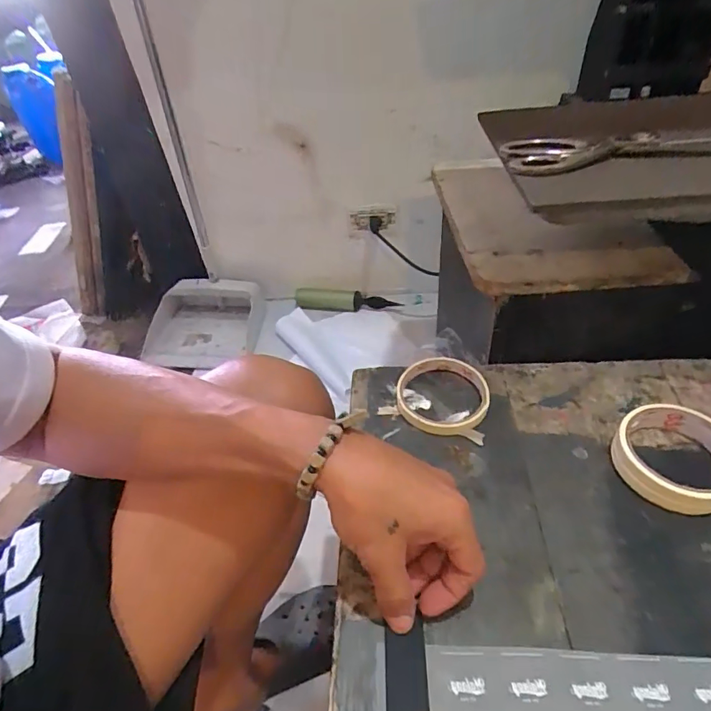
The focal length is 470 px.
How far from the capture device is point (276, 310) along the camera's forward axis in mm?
1215

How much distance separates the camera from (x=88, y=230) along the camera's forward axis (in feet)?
4.15

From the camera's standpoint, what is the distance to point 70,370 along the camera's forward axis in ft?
1.11

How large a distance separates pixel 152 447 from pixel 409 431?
0.22 meters

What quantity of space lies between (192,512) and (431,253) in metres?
0.90

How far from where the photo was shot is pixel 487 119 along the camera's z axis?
58.0 centimetres

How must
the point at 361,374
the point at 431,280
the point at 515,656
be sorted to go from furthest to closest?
the point at 431,280 → the point at 361,374 → the point at 515,656

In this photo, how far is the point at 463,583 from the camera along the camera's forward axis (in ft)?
0.96

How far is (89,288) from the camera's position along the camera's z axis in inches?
55.11

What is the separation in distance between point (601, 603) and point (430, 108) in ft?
2.65

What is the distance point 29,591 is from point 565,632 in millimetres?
378

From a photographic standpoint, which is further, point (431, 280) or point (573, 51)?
point (431, 280)

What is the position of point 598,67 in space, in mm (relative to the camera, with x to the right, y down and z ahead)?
(412, -488, 790)

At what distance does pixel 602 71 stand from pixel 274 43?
1.782 ft

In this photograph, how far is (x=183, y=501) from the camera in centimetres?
35.5

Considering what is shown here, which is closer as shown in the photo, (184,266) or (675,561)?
(675,561)

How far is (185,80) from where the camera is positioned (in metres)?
0.87

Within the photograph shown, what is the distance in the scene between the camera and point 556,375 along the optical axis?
46.0cm

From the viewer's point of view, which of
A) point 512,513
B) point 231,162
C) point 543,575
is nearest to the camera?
point 543,575

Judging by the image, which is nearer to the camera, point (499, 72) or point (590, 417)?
point (590, 417)

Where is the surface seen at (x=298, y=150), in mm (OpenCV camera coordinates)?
(-125, -449, 1024)

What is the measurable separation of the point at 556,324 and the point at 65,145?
121.6 cm

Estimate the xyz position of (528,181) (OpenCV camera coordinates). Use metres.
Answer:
(0.156, -0.157, 0.420)
